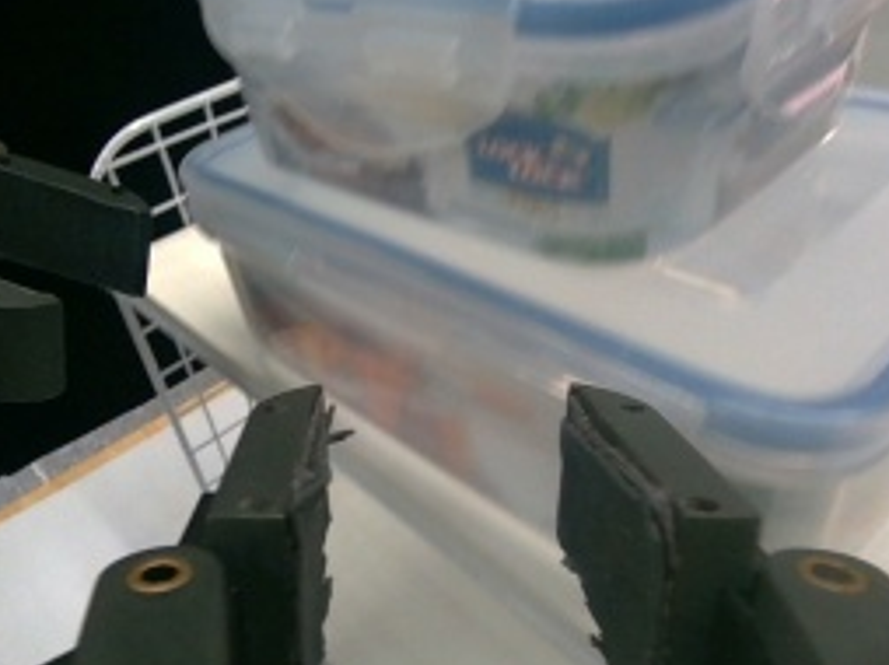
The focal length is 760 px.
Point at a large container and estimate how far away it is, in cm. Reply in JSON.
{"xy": [565, 117], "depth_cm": 13.6}
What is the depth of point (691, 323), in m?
0.128
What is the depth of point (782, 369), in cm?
11.6
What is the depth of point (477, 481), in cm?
18.2
